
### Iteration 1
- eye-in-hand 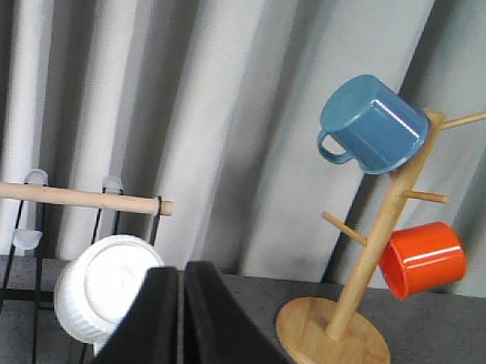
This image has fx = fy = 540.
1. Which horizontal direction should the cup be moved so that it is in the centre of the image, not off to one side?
left

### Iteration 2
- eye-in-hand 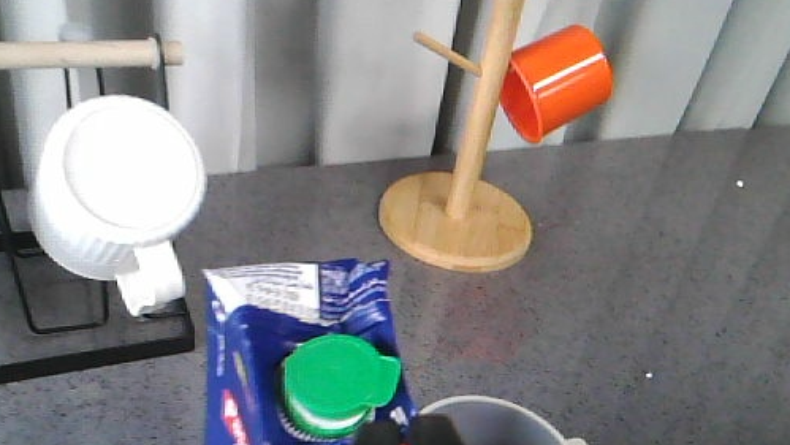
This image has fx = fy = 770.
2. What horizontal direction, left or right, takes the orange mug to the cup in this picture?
left
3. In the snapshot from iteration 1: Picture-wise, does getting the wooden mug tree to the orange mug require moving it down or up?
up
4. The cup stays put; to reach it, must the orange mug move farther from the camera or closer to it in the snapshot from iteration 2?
closer
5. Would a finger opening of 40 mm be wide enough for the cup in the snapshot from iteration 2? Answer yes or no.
No.
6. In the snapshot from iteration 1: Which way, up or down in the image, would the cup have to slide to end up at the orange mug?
down
